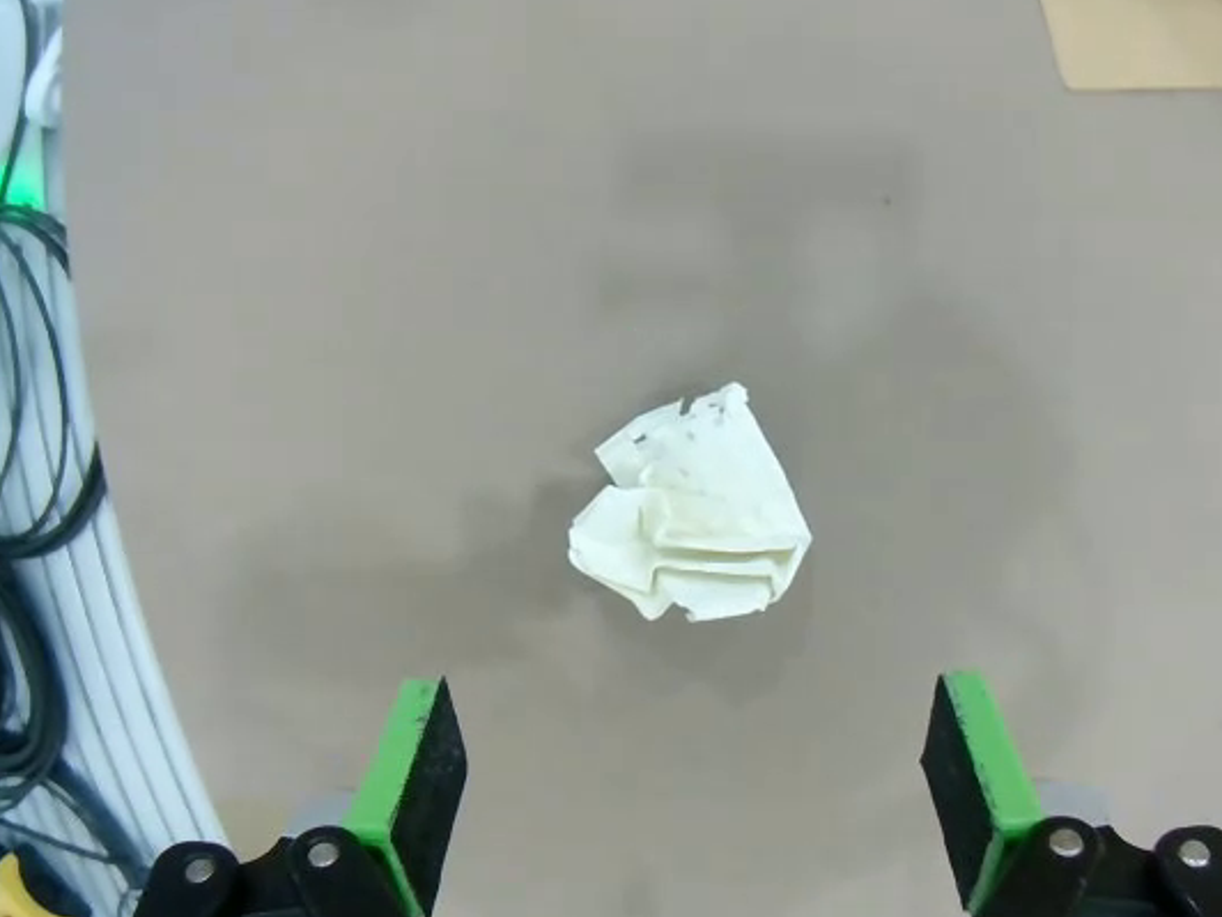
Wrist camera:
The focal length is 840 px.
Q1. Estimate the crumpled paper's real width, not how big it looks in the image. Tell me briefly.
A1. Around 2.4 inches, I'd say.

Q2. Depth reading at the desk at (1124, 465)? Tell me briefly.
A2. Close to 9.0 inches.

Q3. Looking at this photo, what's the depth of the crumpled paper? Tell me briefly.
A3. Roughly 8.6 inches from the viewpoint.

